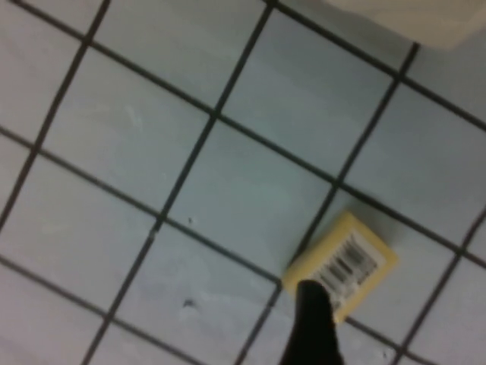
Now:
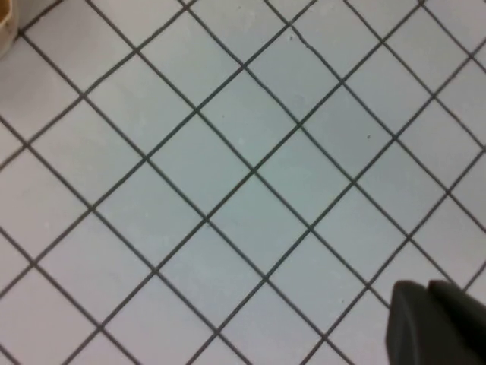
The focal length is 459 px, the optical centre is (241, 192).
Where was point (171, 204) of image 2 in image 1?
out of view
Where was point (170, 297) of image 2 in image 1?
out of view
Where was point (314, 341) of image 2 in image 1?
out of view
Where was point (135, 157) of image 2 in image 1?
out of view
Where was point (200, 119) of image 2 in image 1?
out of view
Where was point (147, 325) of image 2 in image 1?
out of view
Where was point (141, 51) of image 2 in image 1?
out of view
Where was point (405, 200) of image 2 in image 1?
out of view
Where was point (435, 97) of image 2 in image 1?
out of view
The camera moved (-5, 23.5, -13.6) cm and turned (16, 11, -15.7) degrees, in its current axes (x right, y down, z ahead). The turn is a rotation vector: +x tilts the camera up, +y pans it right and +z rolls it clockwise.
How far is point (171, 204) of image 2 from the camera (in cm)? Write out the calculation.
Same point in image 1: out of view, so can't triangulate
Depth ≈ 29.1 cm
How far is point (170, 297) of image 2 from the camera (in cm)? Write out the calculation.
Same point in image 1: out of view, so can't triangulate
Depth ≈ 28.6 cm
